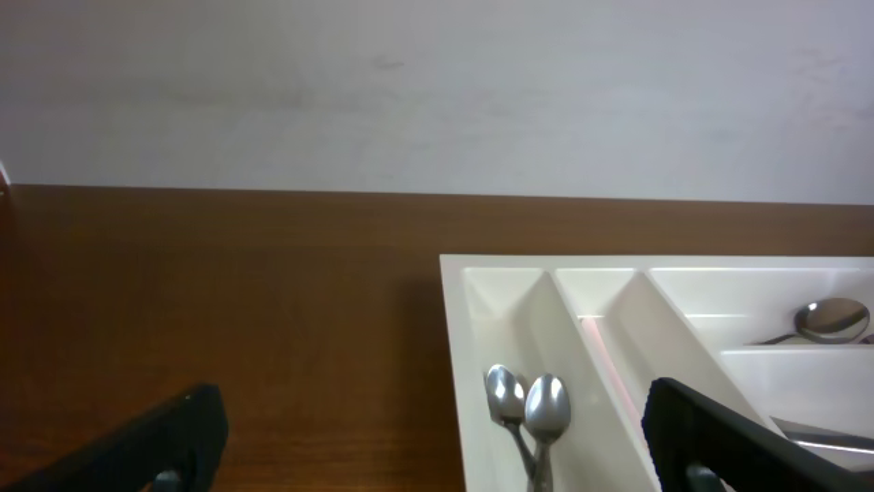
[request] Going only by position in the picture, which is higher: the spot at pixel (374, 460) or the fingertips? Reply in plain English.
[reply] The fingertips are higher in the picture.
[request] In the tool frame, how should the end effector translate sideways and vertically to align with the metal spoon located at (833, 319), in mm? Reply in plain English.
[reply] The gripper should go 340mm to the right and 150mm down.
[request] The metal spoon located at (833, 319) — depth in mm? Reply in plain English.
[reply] Around 377mm.
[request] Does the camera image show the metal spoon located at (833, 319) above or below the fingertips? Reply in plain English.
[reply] The metal spoon located at (833, 319) appears above the fingertips in the camera image.
